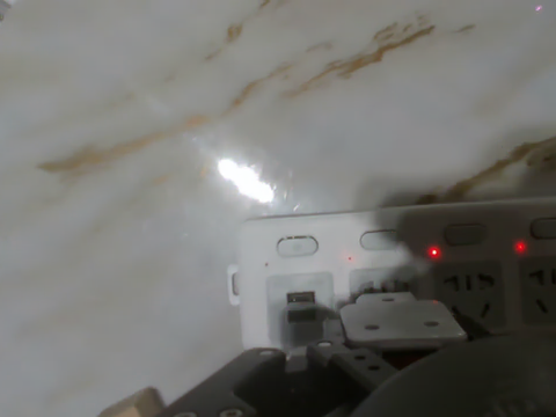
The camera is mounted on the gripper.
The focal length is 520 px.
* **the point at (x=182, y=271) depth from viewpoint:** 0.30 metres
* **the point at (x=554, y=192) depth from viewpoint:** 0.28 metres
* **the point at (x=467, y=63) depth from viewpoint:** 0.29 metres
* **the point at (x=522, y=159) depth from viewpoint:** 0.28 metres
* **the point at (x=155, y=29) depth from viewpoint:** 0.29 metres
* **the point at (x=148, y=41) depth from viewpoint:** 0.29 metres
